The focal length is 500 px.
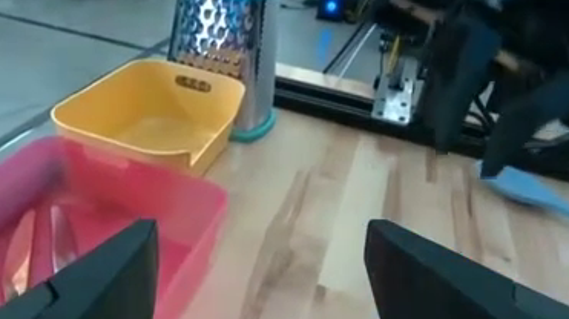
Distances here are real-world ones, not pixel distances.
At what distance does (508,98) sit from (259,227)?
0.241 meters

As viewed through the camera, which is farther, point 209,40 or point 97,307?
point 209,40

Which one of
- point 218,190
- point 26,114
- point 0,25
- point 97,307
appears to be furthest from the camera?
point 0,25

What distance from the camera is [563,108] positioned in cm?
31.6

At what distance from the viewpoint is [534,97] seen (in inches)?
12.64

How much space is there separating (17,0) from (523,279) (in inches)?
163.56

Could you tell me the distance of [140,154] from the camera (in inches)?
16.34

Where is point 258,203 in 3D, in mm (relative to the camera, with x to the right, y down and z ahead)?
(-29, 45, 515)

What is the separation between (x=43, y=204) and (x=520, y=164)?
573mm

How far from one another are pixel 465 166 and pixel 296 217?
0.878ft

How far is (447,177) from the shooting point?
0.629m

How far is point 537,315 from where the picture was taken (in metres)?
0.070

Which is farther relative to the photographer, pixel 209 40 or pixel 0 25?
pixel 0 25

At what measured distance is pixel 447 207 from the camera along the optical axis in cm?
57.2

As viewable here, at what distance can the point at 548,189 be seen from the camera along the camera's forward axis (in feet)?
2.001

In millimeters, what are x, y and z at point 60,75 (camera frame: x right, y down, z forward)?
(-1278, -478, 2687)

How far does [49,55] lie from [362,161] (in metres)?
2.800

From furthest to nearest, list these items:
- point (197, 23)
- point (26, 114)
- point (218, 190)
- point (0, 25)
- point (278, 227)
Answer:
point (0, 25), point (26, 114), point (197, 23), point (278, 227), point (218, 190)

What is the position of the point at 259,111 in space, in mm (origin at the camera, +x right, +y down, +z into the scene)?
(-33, -61, 628)

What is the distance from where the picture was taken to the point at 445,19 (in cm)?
32.2

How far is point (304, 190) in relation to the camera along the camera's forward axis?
551mm

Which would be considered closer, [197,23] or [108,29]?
[197,23]

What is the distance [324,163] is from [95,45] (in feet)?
9.642
